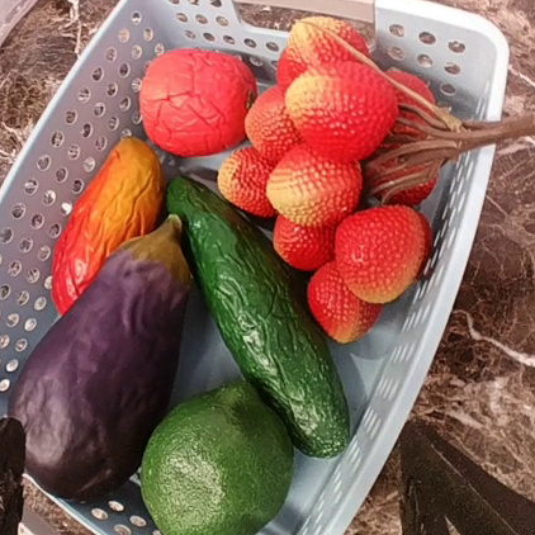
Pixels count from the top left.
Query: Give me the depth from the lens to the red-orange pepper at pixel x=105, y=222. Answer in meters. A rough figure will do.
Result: 0.23 meters
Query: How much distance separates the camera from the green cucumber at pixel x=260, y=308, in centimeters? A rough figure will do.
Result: 19 centimeters
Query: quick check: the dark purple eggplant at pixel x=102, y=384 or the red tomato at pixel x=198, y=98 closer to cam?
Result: the dark purple eggplant
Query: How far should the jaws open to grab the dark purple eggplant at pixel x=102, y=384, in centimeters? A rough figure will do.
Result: 6 centimeters
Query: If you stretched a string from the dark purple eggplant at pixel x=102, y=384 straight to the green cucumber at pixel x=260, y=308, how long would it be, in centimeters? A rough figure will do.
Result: 8 centimeters
